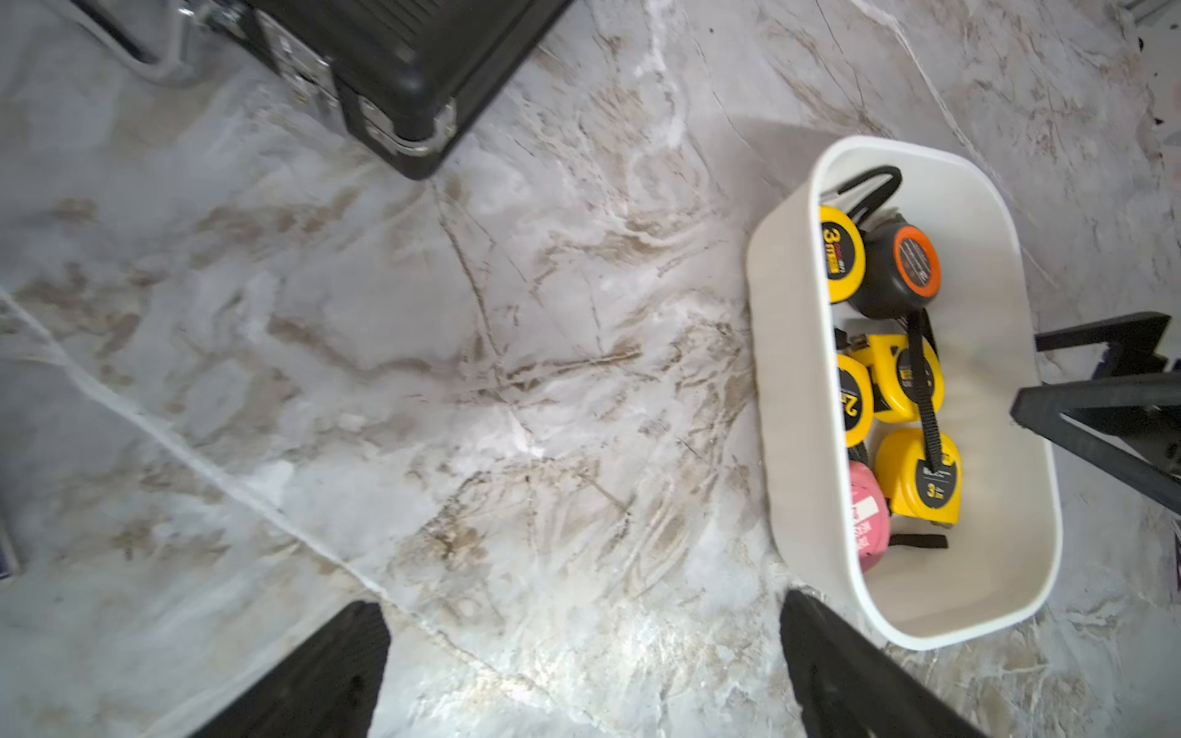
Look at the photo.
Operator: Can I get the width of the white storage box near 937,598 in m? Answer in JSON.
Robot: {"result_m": 0.168}
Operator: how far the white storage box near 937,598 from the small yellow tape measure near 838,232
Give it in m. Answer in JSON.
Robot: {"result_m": 0.204}
